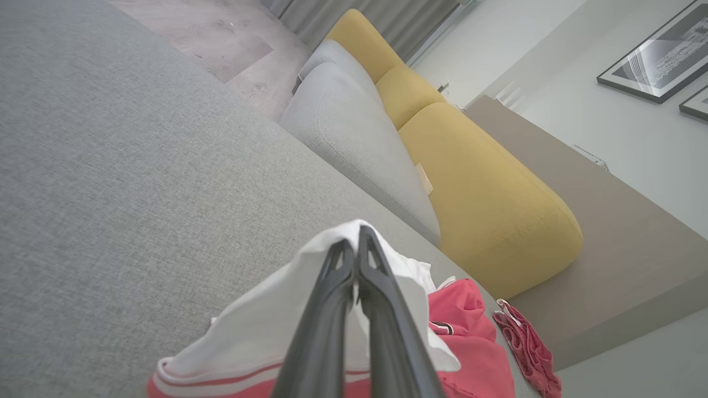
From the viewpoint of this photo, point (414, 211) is 79.2cm away.
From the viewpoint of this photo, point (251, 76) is 144.0cm away.
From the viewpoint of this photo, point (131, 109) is 21.5cm away.
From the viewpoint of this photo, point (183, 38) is 114.7cm away.
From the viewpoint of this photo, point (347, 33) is 253.7cm away.
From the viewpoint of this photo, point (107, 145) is 17.9cm away.
